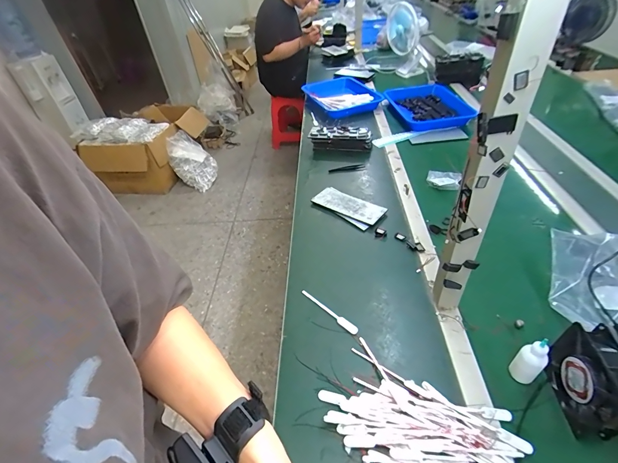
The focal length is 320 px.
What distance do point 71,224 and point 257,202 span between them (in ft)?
6.199

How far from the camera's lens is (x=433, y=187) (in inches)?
36.11

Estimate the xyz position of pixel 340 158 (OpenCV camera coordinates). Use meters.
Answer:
(0.103, -0.243, 1.066)

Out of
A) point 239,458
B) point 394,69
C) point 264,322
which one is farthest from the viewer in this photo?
point 394,69

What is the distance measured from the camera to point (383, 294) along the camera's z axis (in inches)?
26.45

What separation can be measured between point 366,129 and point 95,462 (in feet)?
3.433

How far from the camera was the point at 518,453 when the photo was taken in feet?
1.431

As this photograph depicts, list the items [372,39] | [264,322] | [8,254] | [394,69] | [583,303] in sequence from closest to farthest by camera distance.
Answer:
[8,254] → [583,303] → [264,322] → [394,69] → [372,39]

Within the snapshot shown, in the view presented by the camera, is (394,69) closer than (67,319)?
No

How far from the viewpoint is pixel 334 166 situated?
103.7cm

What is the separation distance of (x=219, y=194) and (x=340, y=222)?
149.6cm

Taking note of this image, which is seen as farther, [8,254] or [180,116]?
[180,116]

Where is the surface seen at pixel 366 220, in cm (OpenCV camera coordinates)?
(14.4, -2.9, 81.0)

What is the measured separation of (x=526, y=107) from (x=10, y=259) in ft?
1.560

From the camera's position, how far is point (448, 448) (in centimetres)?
44.3

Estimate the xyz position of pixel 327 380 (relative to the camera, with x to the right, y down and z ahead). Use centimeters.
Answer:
(3.1, 24.9, 53.7)

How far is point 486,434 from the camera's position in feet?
1.486

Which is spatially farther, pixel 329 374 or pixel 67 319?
pixel 329 374

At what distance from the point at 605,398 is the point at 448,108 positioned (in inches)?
42.60

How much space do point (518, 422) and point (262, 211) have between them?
1.688m

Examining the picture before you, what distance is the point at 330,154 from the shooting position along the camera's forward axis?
1075mm

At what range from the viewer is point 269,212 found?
196.1 cm

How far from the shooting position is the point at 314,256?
2.537ft
